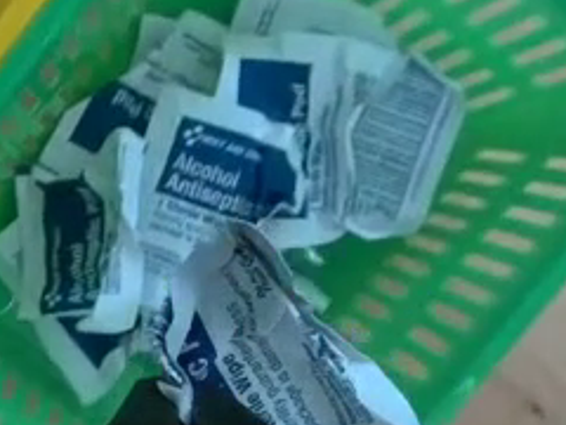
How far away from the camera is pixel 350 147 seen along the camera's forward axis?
0.614 feet

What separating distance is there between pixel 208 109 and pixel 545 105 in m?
0.077

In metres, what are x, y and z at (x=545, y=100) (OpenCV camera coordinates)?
(0.058, -0.025, 0.193)

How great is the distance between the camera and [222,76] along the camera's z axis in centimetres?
17.9

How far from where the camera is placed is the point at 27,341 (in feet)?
0.634

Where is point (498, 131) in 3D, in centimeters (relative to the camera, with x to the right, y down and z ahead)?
(5.2, -1.9, 20.9)

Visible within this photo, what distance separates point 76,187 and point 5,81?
4.8 centimetres

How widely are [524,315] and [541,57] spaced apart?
0.057 m

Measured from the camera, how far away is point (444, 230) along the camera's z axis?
203 millimetres

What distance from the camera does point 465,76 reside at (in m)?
0.204

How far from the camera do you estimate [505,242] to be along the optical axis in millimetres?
184

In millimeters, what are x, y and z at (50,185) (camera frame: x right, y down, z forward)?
(-57, -7, 183)

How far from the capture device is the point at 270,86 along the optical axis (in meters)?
0.182

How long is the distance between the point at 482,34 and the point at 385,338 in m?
0.072

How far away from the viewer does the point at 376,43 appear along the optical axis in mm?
193

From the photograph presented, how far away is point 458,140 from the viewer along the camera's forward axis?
0.708ft

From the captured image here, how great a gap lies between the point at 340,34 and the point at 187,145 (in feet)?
0.152

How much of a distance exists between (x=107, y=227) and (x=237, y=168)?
33 millimetres
